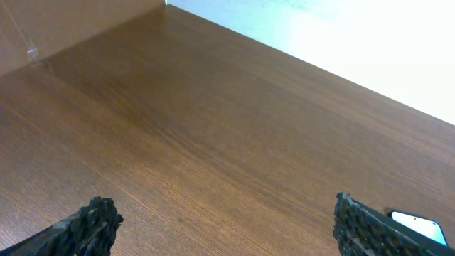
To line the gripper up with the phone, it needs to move 29.6 centimetres right.
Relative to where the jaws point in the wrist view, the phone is 21.2 centimetres down.
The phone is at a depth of 34.4 centimetres.
